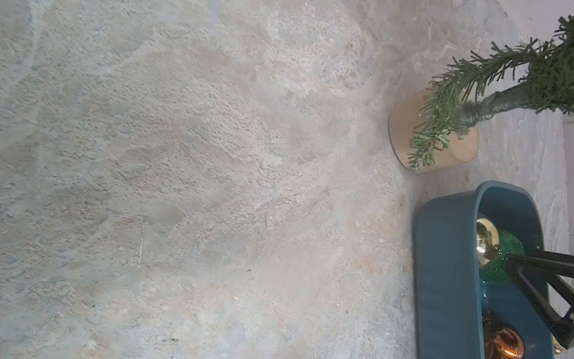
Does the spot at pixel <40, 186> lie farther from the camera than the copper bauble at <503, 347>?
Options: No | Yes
No
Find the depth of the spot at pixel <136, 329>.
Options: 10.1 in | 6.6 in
6.6 in
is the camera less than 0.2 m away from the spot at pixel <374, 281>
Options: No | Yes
No
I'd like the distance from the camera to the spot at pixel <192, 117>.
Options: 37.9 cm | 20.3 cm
20.3 cm
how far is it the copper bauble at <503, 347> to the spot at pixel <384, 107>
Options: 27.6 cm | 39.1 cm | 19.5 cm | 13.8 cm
27.6 cm
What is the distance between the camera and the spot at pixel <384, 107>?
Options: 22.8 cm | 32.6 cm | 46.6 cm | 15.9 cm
32.6 cm
